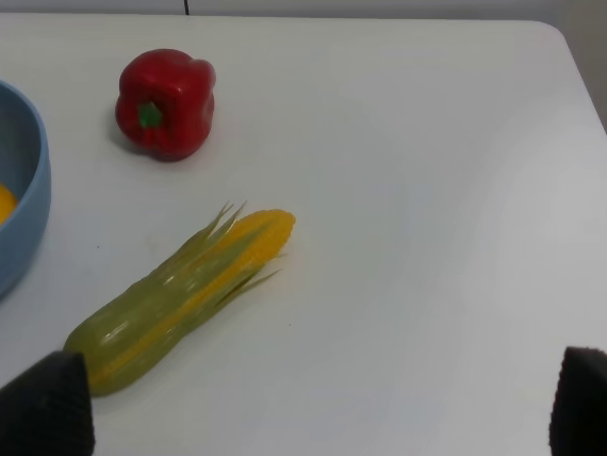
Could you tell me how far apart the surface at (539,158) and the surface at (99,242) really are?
Approximately 364 mm.
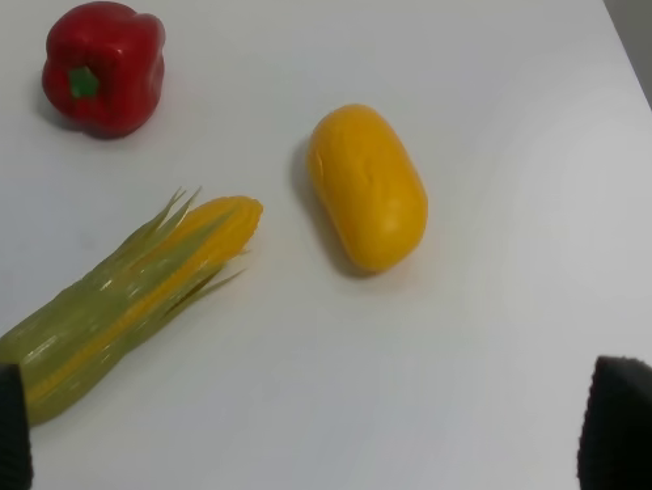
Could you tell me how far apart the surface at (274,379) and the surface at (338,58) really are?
Approximately 272 mm.
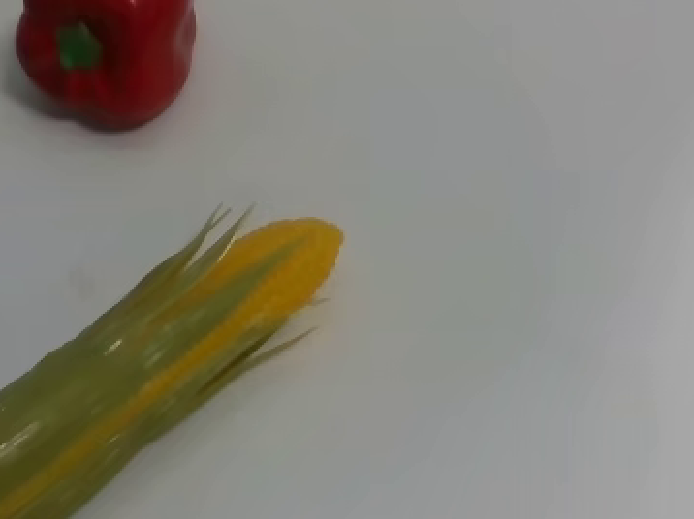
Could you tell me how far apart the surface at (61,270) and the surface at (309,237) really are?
Approximately 107 mm.
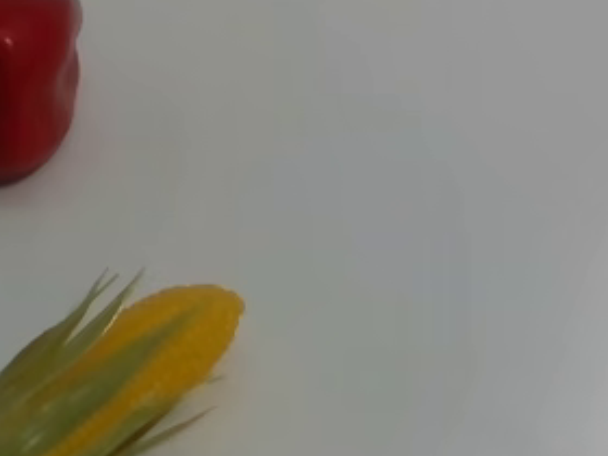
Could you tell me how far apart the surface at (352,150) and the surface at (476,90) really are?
Approximately 70 mm.
